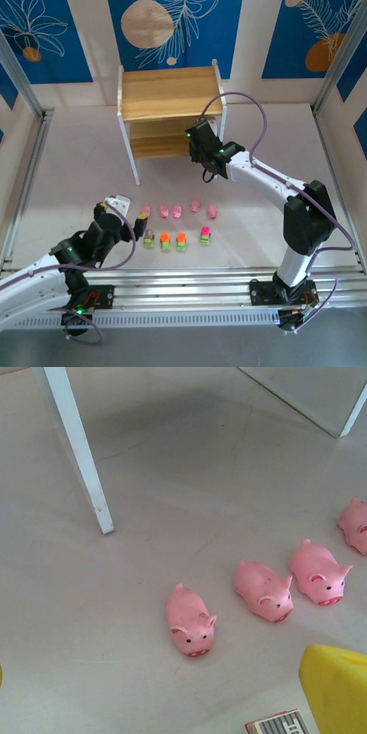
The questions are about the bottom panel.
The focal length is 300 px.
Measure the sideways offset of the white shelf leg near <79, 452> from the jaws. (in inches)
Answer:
left by 1.9 in
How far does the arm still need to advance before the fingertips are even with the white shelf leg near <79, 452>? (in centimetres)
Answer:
15.3 cm
